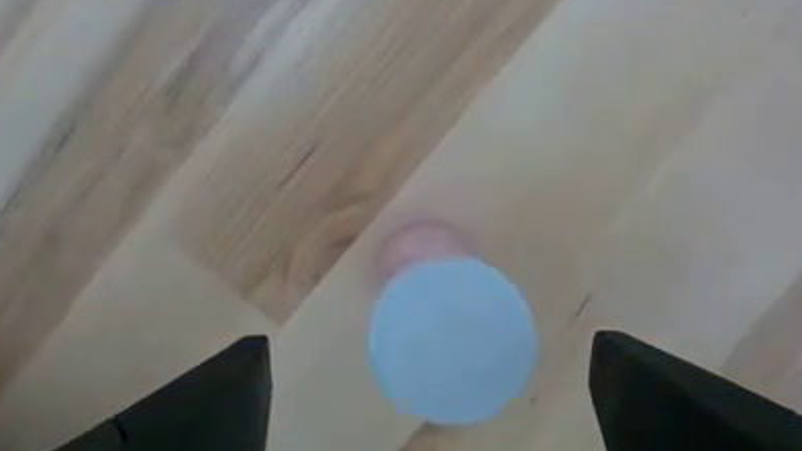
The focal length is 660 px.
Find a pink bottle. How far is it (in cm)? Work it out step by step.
Location: (449, 343)
Opposite edges: (370, 323), (533, 323)
Span in the image = 533 - 370 = 163 px
Real span: about 2.6 cm
Distance from the camera = focal length * real span / span in the image = 660 * 2.6 / 163 = 10.5 cm
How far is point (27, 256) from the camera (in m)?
0.166
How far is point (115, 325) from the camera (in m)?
0.169
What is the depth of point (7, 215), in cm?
16.4
